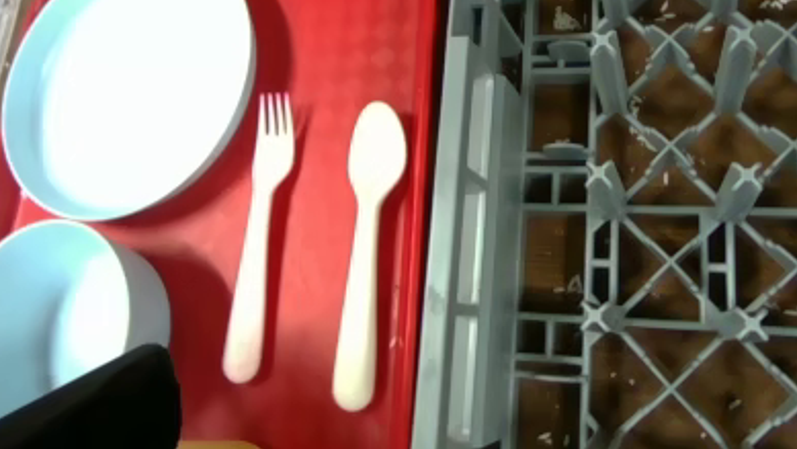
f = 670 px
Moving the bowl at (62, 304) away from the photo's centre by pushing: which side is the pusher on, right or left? right
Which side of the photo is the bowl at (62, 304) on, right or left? left
